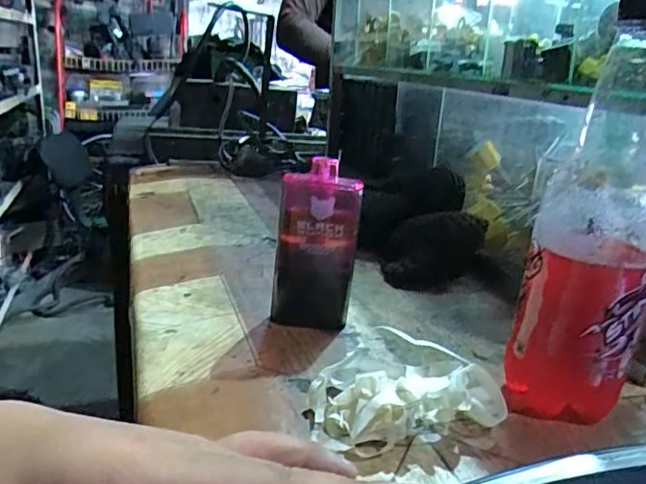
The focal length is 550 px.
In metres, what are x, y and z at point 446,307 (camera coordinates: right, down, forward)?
(0.086, 0.046, 0.385)

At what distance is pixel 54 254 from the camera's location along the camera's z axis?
2.51 metres

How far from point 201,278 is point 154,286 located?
0.03 metres

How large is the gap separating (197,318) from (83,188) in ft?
8.05

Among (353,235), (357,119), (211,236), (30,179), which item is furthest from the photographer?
(30,179)

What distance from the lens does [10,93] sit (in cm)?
212.0

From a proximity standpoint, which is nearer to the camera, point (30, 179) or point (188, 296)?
point (188, 296)

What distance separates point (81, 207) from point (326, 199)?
2.50 metres

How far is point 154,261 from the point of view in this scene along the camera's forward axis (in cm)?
44.1

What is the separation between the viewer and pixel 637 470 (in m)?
0.16

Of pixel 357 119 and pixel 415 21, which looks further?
pixel 357 119

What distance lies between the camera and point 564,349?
258 millimetres

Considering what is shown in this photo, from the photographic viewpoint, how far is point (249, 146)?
805 mm

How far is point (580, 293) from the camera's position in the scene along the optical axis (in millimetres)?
251

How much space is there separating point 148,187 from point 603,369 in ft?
1.82

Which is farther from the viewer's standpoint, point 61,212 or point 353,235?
point 61,212

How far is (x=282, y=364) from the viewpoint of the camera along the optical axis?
0.966 feet

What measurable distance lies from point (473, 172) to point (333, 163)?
302 millimetres

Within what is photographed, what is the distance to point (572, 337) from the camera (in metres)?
0.26

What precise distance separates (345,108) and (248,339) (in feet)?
1.88

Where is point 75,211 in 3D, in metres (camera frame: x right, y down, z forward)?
(-1.131, -0.139, 2.506)

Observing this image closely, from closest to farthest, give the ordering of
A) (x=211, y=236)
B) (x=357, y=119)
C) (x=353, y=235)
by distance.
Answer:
(x=353, y=235) → (x=211, y=236) → (x=357, y=119)

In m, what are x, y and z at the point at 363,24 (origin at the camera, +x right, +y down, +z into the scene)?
(0.050, -0.267, 0.677)
